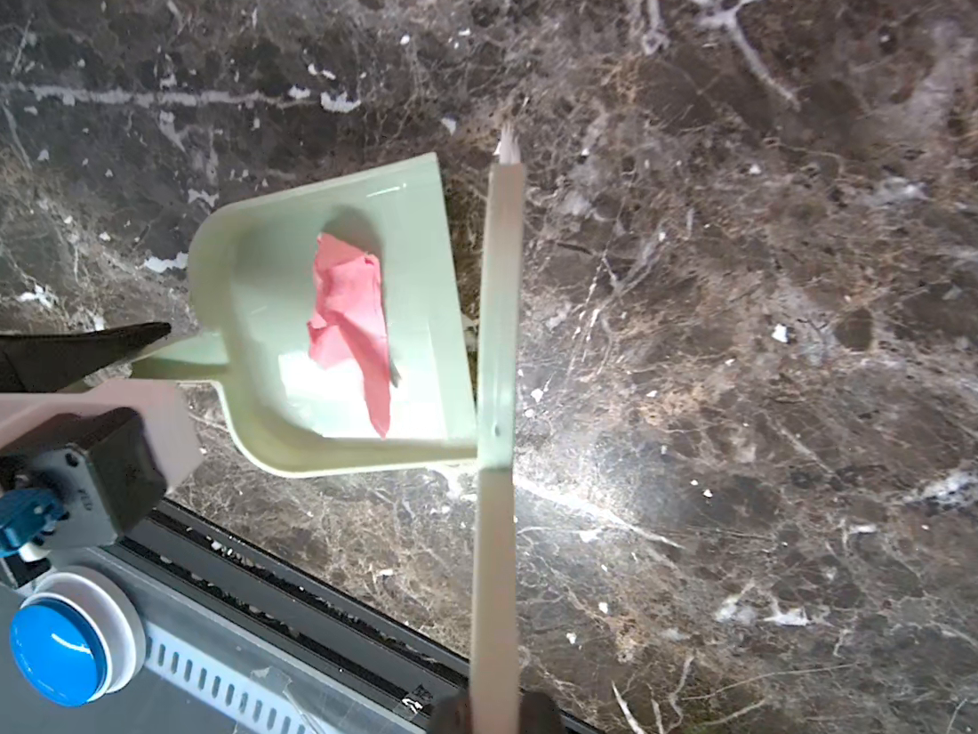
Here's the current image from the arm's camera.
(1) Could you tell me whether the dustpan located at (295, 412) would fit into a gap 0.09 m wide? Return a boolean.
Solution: False
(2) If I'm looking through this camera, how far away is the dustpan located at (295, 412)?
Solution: 307 mm
